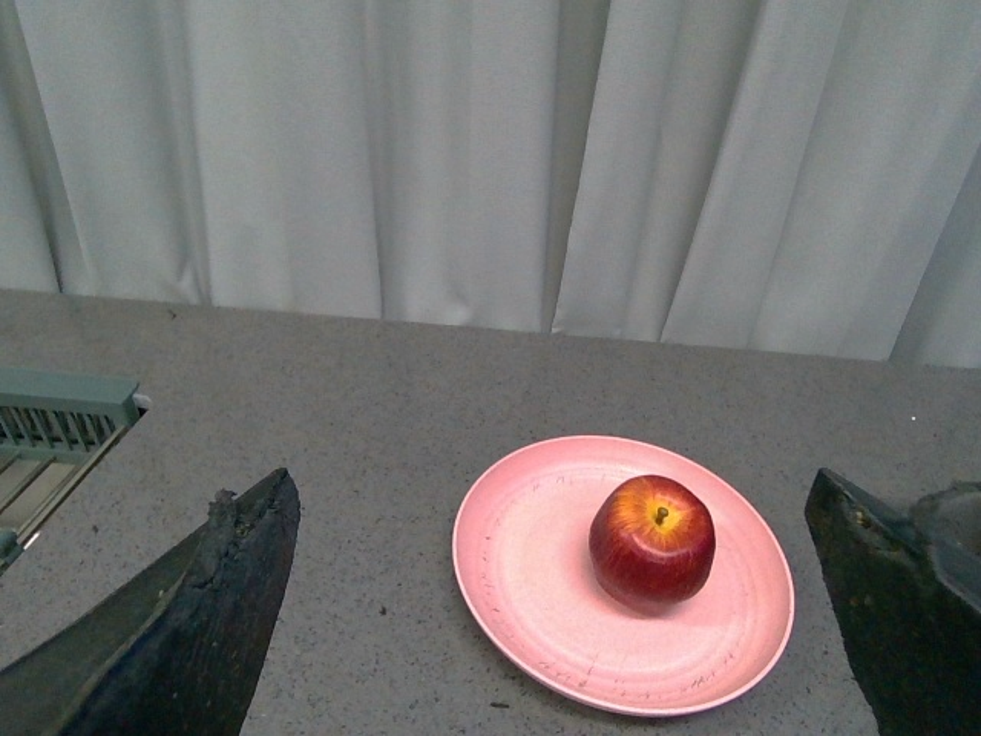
Give the depth of the apple at pixel column 652, row 532 relative to the camera. (Unit: cm) Number only.
37.0
Need to align with the apple at pixel column 652, row 532: what's my horizontal and vertical correction in cm? Number only. Use signs: + is right and up.
[+8.9, -20.0]
